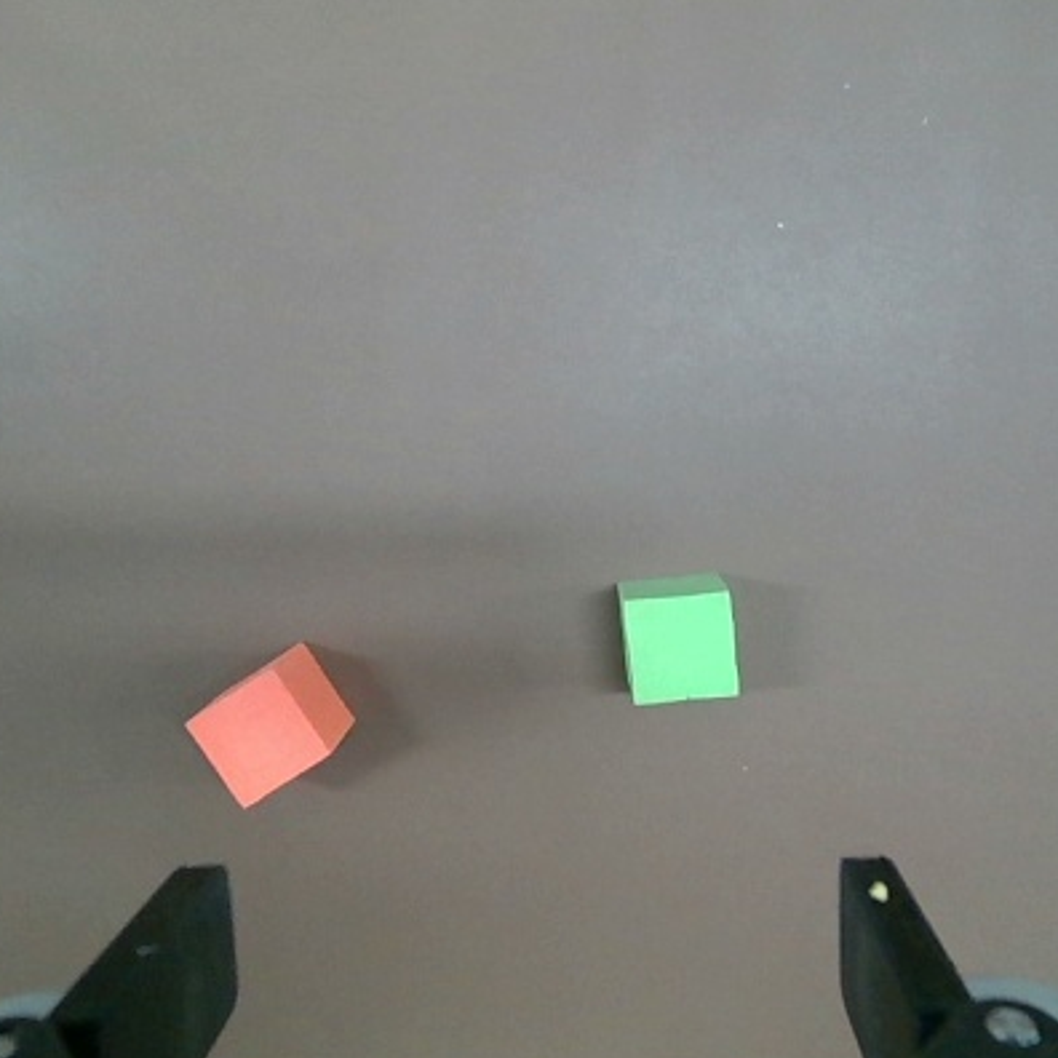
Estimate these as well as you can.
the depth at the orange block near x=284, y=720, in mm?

578mm.

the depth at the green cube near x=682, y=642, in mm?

565mm.

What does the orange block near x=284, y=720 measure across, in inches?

3.0in.

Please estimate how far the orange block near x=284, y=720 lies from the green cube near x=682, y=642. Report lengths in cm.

22.7cm.

